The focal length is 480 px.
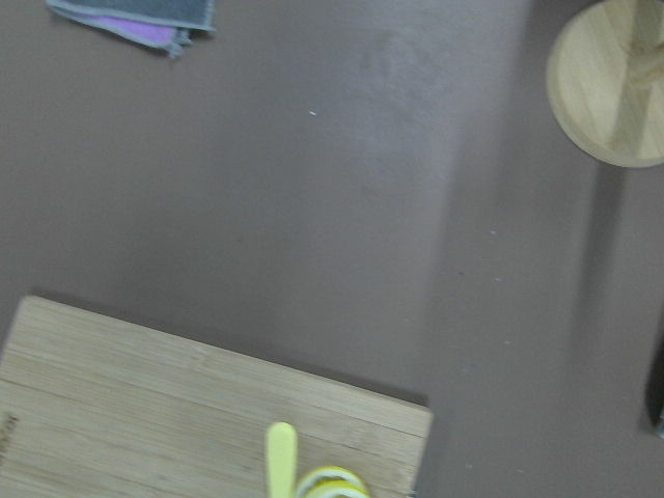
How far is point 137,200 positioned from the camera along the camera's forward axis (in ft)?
1.289

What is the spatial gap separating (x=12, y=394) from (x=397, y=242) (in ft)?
1.042

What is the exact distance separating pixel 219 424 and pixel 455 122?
311 mm

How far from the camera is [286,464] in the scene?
0.354m

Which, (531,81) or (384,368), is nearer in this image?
(384,368)

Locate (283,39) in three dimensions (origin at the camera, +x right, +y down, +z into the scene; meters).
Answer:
(-0.042, -0.177, 0.410)

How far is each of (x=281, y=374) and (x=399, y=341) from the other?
99 millimetres

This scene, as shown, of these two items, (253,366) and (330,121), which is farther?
(330,121)

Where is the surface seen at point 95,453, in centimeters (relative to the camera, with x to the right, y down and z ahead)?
(-17.7, 15.4, 35.7)

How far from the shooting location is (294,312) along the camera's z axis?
1.282 ft

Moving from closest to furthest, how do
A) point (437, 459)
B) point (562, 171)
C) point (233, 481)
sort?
point (233, 481) < point (437, 459) < point (562, 171)

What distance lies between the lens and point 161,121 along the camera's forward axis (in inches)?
15.71

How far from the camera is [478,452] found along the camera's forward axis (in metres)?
0.386

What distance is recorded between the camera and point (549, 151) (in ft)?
1.351

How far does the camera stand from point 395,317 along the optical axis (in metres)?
0.394

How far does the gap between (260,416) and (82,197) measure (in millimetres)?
227

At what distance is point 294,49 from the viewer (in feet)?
1.343

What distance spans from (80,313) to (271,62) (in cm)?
25.4

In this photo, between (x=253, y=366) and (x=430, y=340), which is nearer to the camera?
(x=253, y=366)

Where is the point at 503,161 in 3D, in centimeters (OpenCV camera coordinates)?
(14.5, -7.4, 40.9)

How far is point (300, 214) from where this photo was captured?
1.306 ft

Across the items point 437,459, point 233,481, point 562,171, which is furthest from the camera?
point 562,171

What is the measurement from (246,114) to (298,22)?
93 mm
